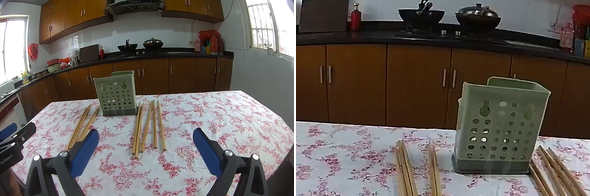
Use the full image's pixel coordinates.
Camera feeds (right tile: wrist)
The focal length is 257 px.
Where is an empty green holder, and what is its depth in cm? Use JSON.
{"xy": [497, 126], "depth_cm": 35.6}
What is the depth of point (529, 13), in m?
1.805
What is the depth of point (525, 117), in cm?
35.0
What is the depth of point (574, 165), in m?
0.421
